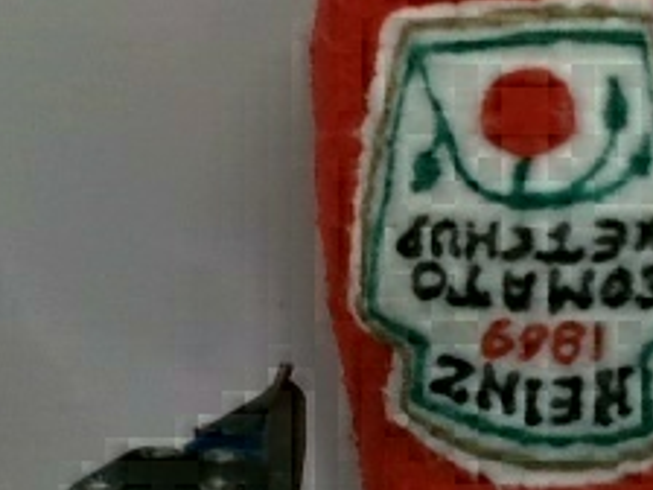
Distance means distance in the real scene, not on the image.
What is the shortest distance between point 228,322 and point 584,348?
0.079m

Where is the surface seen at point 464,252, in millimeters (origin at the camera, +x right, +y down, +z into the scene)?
(22, 1, 144)

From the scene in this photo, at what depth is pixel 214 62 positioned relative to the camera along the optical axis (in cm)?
18.5

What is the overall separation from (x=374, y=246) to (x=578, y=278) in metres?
0.033

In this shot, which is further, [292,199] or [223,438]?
[292,199]

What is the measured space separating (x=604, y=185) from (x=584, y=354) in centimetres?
2.7

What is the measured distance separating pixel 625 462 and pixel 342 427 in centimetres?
6.5

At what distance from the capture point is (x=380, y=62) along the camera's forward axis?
0.144 metres

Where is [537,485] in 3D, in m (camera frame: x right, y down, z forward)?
(0.035, 0.039, 0.147)

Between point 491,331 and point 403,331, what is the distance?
14 millimetres

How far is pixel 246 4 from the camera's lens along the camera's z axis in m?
0.183

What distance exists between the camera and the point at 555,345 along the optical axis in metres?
0.144

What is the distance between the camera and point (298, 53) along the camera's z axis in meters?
0.185

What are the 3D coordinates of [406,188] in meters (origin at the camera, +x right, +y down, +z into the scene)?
(0.013, -0.009, 0.145)

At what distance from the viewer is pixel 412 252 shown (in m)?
0.146

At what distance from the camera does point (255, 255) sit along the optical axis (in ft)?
0.628

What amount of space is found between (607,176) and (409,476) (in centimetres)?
5.9

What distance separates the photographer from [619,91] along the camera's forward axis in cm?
14.1

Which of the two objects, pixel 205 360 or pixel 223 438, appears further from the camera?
pixel 205 360

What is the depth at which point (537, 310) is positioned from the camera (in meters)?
0.144
